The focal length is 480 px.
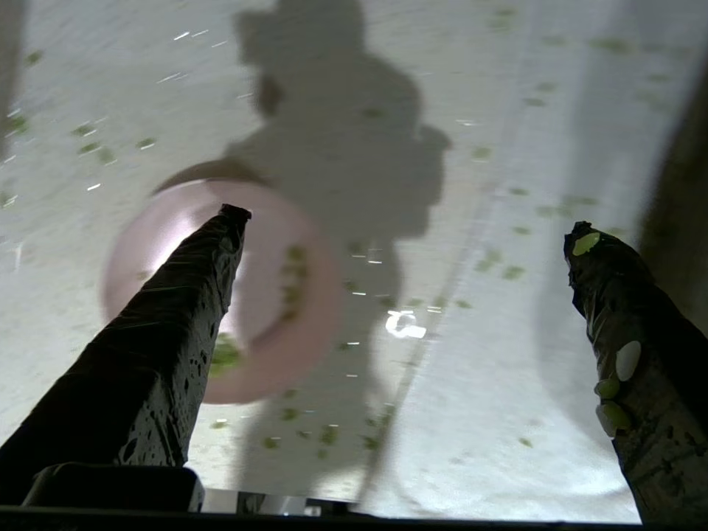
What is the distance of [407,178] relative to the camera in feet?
1.05

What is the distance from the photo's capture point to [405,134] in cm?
31.7

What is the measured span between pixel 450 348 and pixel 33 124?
0.29 metres

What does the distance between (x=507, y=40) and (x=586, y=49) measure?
6.2 centimetres

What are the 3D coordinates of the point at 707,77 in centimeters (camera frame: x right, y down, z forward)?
(26.3, -14.0, 35.2)

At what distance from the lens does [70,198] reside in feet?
0.86

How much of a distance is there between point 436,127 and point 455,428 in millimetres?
217

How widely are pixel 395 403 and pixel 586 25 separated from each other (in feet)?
0.99

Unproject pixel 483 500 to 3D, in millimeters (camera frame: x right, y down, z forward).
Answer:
(100, 182, 365)

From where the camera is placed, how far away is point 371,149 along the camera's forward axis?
312mm

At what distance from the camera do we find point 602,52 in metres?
0.34

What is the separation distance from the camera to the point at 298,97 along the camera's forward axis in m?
0.29

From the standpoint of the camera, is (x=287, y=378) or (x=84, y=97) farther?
(x=287, y=378)

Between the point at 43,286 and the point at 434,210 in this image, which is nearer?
the point at 43,286

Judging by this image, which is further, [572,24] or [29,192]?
[572,24]

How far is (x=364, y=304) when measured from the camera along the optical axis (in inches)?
12.79

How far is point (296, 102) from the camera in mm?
295

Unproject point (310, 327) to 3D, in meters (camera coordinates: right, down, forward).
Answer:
(-0.029, 0.041, 0.316)

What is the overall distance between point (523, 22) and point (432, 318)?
0.702 ft

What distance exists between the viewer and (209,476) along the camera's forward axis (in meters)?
0.31

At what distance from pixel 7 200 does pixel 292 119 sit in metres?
0.16
